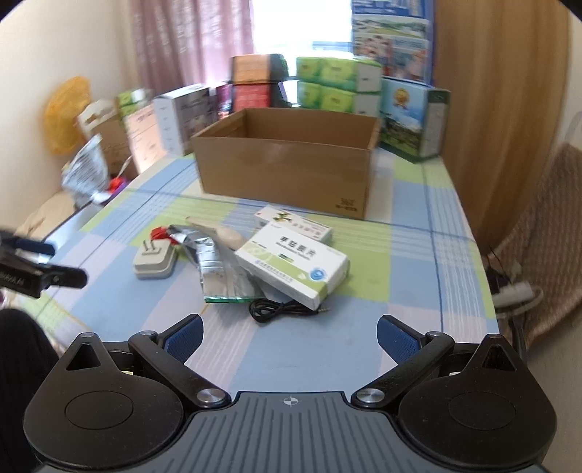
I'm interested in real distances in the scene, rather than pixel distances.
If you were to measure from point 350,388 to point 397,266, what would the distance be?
19.9 centimetres

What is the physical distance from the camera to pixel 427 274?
1.193 ft

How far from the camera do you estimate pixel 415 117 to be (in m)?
0.557

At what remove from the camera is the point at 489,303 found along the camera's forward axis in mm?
312

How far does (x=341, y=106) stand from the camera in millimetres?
601

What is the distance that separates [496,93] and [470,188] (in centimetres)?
35.5

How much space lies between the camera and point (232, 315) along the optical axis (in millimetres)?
326

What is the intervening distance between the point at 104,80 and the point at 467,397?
2.384m

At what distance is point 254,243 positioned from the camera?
13.62 inches

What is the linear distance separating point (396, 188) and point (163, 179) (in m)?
0.553

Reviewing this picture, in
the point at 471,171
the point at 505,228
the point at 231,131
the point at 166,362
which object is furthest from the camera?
the point at 505,228

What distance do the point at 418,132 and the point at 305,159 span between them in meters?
0.359

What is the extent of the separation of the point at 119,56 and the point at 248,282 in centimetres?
233.1

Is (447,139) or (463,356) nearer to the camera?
(463,356)

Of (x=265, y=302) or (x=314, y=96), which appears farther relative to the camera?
(x=314, y=96)

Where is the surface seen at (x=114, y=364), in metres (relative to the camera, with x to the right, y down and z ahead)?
(-0.051, 0.032, 0.061)

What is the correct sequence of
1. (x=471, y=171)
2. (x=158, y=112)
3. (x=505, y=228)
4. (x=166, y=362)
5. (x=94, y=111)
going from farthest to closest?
(x=94, y=111), (x=505, y=228), (x=471, y=171), (x=158, y=112), (x=166, y=362)

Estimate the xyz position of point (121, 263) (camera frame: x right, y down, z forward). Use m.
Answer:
(-0.288, 0.020, 0.398)

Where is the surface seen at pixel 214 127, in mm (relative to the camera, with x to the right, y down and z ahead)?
(-163, -262, 518)

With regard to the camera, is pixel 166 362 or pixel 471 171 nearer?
pixel 166 362

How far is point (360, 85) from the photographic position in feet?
1.754

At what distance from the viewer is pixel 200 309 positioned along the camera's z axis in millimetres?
333

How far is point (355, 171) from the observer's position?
0.404m
